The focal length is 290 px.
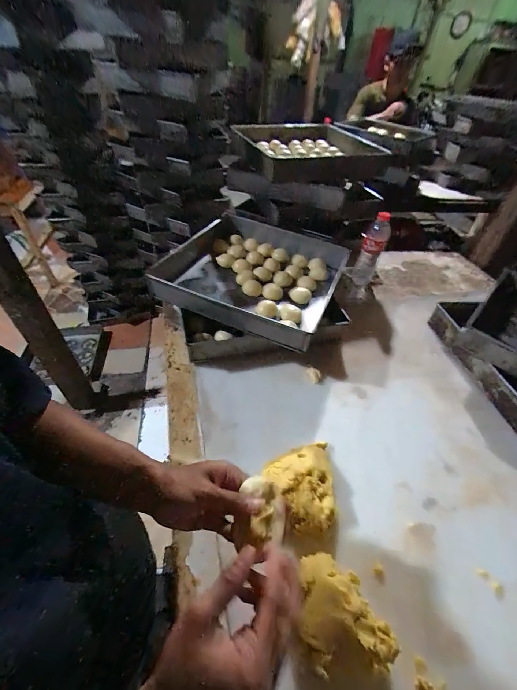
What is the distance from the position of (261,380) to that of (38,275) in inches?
99.47

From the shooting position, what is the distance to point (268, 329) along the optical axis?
0.621 m

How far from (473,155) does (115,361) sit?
2.368 meters

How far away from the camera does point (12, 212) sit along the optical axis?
6.185 feet

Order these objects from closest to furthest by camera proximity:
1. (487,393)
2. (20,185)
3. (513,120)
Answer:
(487,393) < (513,120) < (20,185)

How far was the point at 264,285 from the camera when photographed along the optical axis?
2.564 ft

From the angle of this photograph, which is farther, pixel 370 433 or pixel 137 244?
pixel 137 244

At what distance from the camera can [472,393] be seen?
2.261ft

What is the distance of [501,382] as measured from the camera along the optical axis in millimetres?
671

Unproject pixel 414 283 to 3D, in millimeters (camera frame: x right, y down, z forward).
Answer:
(566, -222, 1052)

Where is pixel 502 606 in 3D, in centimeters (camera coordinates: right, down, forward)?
(36.2, 38.7, 43.1)

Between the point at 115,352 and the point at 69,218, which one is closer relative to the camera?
the point at 69,218

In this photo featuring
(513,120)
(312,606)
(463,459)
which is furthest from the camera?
(513,120)

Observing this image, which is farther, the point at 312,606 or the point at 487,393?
the point at 487,393

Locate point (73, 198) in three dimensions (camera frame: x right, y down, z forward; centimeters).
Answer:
(-101.4, -80.3, 159.1)

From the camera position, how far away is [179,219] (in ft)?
4.732

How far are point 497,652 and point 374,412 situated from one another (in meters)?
0.372

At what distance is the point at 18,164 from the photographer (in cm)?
148.7

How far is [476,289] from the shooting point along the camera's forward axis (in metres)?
1.113

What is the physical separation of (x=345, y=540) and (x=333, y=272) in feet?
2.207

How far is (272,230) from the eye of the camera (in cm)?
90.4

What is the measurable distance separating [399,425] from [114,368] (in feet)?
5.675

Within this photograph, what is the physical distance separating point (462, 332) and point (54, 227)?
2.080 m
